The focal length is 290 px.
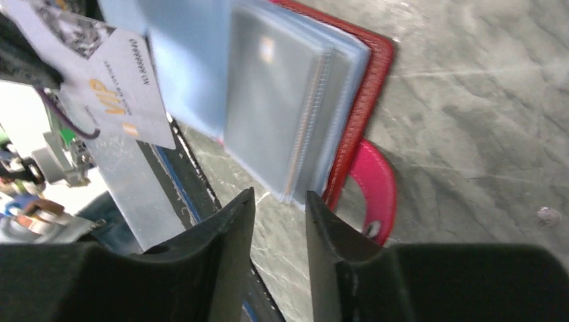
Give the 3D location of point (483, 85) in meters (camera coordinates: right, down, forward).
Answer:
(0.060, -0.023, 0.089)

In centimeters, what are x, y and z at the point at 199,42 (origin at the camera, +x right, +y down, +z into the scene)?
(-5.0, -6.5, 16.1)

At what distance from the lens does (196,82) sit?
0.18 m

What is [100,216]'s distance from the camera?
0.95 m

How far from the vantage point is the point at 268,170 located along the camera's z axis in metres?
0.17

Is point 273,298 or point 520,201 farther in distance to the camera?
point 273,298

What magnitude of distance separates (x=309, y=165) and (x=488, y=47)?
82mm

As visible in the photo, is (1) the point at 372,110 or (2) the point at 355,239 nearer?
(2) the point at 355,239

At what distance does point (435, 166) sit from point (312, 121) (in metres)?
0.05

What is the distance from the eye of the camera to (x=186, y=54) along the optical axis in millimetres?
173

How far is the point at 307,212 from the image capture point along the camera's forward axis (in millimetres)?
115

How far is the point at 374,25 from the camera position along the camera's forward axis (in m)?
0.10

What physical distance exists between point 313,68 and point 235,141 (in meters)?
0.08

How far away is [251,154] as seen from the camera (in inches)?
6.77

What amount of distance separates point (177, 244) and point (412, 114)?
9.1 centimetres

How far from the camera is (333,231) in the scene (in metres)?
0.09

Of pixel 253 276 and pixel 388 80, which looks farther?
pixel 253 276

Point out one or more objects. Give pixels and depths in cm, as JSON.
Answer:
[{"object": "pale credit card", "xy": [100, 86], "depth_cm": 14.1}]
